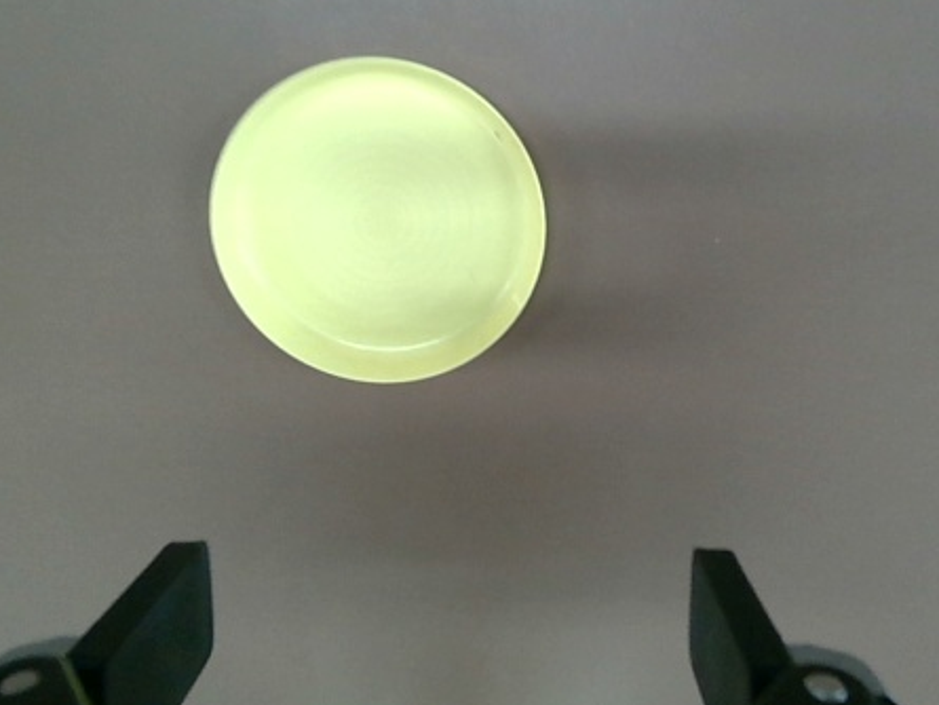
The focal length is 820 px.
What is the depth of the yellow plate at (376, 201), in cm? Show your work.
Physical span ≈ 18.7 cm
Edge pixels: (212, 219), (545, 219)
Span in the image = 545 - 212 = 333 px
Distance = focal length · physical span / span in the image = 820 · 18.7 / 333 = 46.0 cm
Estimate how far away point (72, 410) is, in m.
0.502
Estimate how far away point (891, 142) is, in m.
0.454
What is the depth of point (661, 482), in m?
0.517
